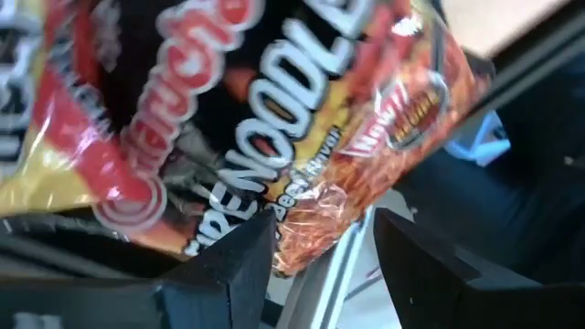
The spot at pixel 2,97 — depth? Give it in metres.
0.078 m

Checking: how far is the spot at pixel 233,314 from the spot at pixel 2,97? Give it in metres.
0.083 m

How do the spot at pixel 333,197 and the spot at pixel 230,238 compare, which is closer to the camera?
The spot at pixel 230,238

